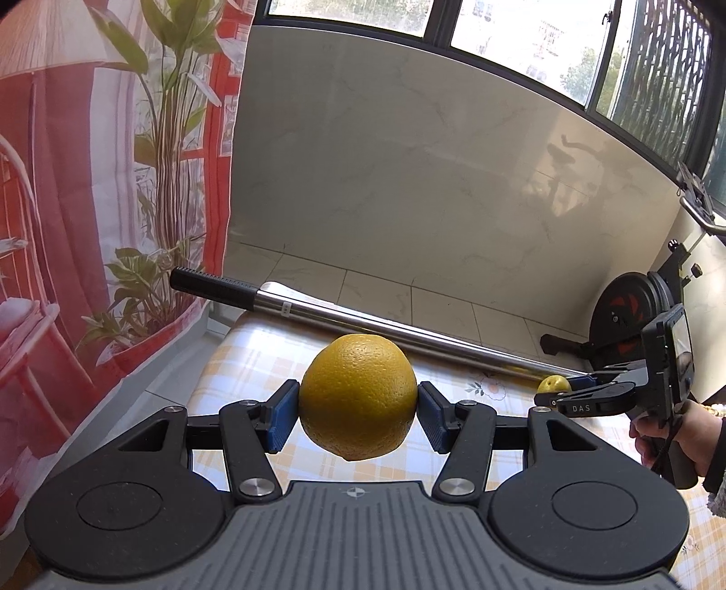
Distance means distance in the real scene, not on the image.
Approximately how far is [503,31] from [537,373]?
1375mm

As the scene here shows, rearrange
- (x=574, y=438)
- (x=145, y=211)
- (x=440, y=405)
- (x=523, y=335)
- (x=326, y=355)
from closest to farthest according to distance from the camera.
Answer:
(x=574, y=438), (x=440, y=405), (x=326, y=355), (x=145, y=211), (x=523, y=335)

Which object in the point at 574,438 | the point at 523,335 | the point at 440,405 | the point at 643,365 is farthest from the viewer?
the point at 523,335

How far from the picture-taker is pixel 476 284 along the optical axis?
147.2cm

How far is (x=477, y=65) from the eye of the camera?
1008mm

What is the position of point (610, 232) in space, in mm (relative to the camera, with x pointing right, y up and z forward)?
(1166, 342, 1208)

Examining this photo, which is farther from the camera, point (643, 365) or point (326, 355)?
point (643, 365)

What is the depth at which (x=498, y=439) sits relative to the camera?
3.62 inches

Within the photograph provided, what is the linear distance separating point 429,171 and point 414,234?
279 mm

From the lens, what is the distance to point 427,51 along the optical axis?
995mm

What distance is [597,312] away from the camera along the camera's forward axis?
4.247 ft

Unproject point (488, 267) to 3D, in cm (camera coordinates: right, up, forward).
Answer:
(58.1, 17.1, 141.5)

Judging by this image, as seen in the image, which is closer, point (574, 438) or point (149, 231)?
point (574, 438)

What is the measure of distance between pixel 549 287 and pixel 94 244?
1668 millimetres

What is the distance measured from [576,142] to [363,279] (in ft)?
3.616

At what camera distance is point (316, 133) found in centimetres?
118.4

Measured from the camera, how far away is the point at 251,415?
10.0 cm

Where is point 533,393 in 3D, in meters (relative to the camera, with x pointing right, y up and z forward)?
(0.247, -0.121, 0.418)

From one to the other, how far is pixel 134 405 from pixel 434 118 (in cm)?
134.3

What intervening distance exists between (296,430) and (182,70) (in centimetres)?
60.2

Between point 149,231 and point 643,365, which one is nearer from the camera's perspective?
point 643,365

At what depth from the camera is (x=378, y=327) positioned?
421 millimetres

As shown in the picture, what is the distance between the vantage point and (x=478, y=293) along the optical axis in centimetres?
149.5
